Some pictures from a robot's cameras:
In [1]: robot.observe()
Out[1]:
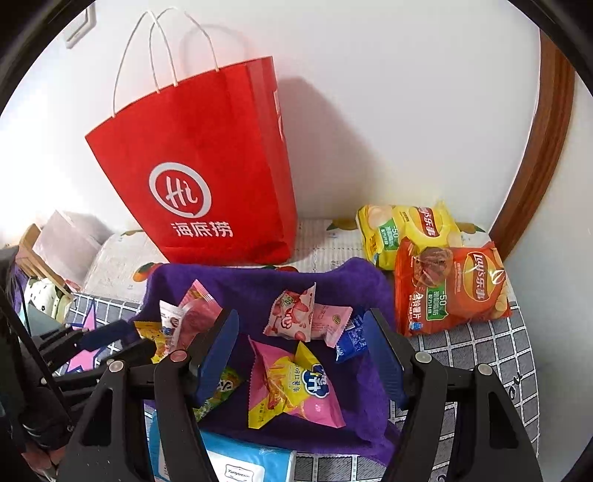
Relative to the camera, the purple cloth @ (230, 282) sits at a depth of 30.3 cm.
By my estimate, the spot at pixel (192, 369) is 6.7 cm from the camera.
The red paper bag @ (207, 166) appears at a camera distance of 20.3 cm.
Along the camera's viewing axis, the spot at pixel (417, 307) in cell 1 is 23.4 cm out.
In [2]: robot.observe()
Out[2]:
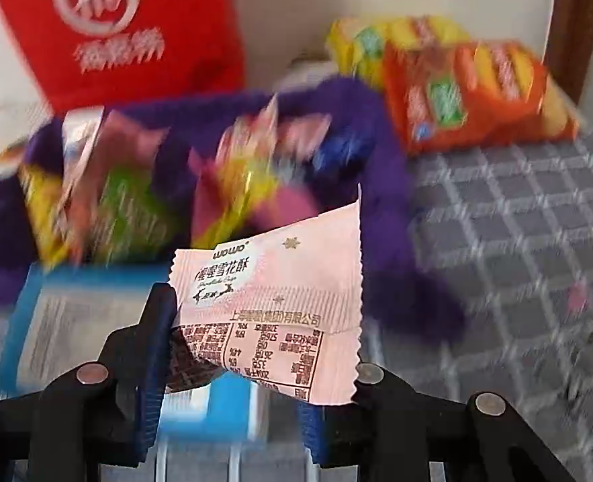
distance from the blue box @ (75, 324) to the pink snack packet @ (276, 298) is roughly 16.1 cm
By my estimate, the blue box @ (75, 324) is 20.3 cm from the camera.
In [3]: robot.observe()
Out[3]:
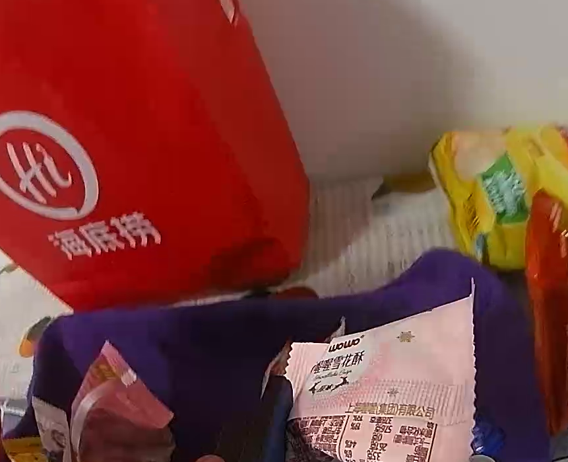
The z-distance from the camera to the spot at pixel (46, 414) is 17.2 cm.
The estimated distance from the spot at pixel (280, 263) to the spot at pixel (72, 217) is 14.0 cm.
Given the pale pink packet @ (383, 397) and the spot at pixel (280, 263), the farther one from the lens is the spot at pixel (280, 263).
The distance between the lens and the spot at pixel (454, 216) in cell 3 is 25.0 cm.
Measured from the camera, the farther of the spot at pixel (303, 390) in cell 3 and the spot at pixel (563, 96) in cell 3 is the spot at pixel (563, 96) in cell 3.
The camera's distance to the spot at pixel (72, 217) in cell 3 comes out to 23.3 cm.
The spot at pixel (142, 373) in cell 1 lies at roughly 6.3 cm from the camera.
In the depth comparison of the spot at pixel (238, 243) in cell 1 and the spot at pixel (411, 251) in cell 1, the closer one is the spot at pixel (411, 251) in cell 1.
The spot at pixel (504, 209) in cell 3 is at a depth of 20.9 cm.
